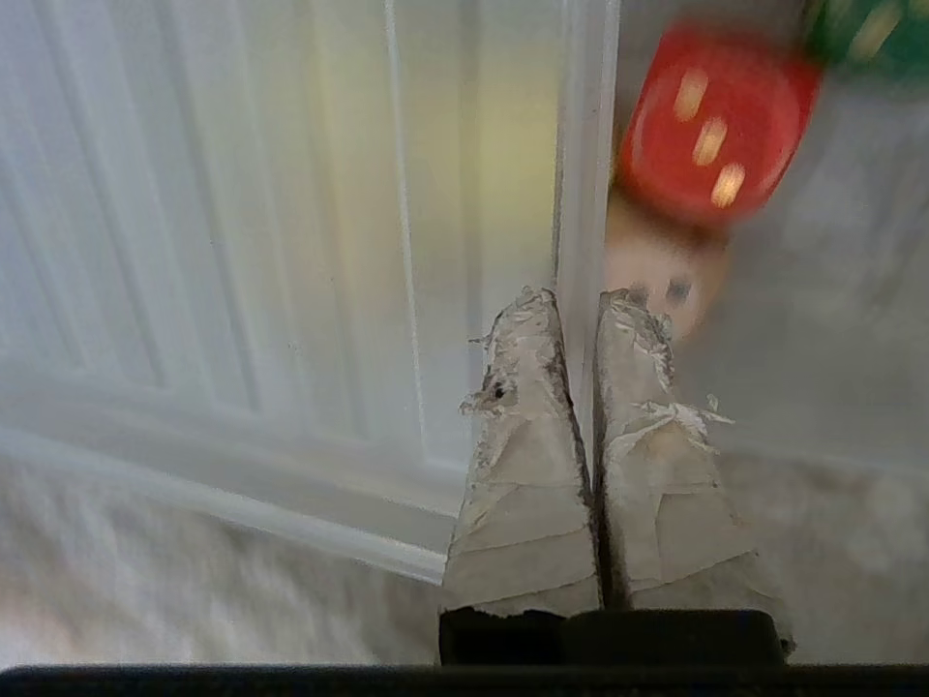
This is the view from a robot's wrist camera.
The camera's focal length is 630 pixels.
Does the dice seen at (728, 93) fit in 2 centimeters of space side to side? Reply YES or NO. NO.
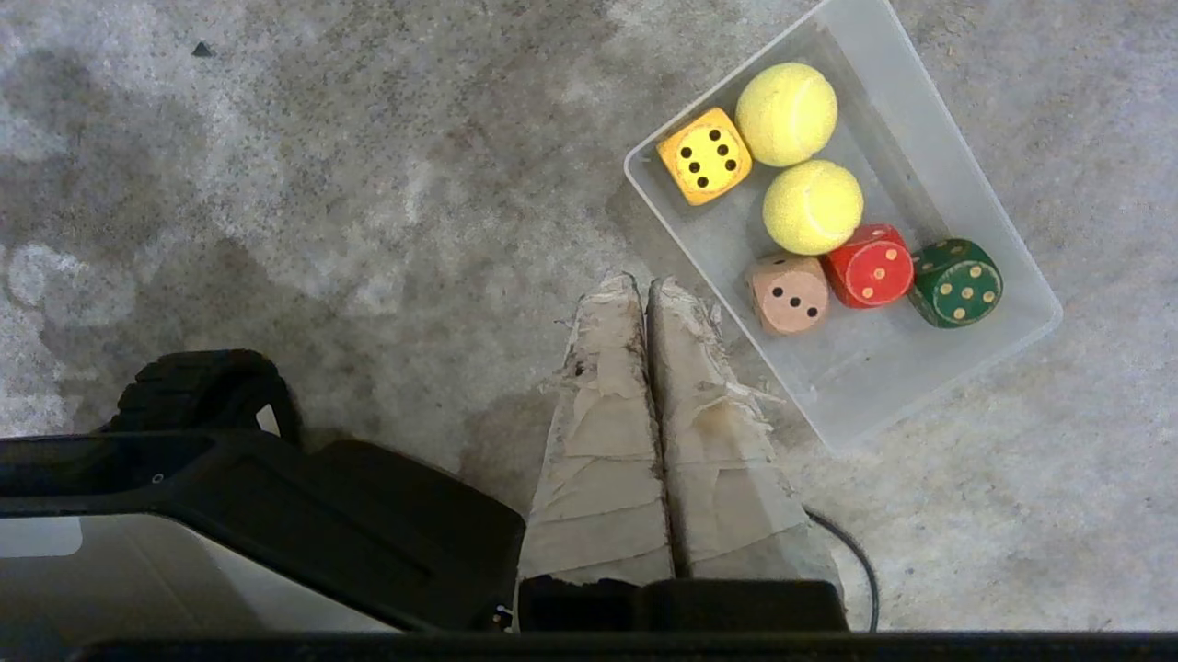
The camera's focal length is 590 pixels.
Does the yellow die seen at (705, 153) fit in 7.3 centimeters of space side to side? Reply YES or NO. YES.
